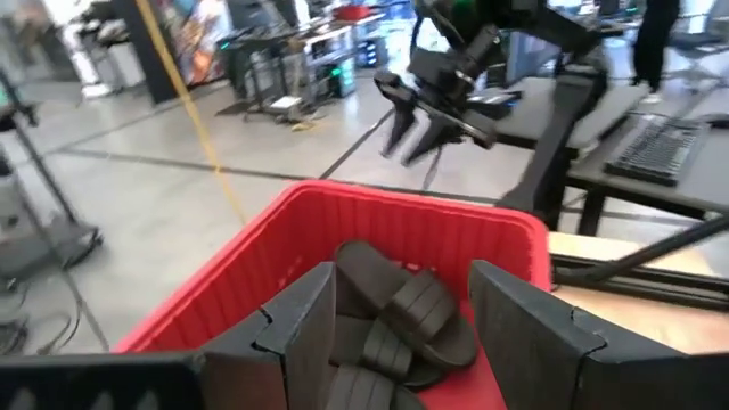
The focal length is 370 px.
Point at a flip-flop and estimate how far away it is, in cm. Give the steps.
Position in the image: (411, 302)
Edges: (345, 242), (474, 358)
Size in pixels = √((474 − 345)² + (358 − 242)²) = 173 px
Actual size ≈ 27.9 cm
Distance from the camera = focal length × actual size / size in pixels = 370 × 27.9 / 173 = 59.7 cm
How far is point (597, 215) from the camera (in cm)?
146.6
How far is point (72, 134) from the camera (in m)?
4.683
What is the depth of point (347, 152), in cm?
349.1
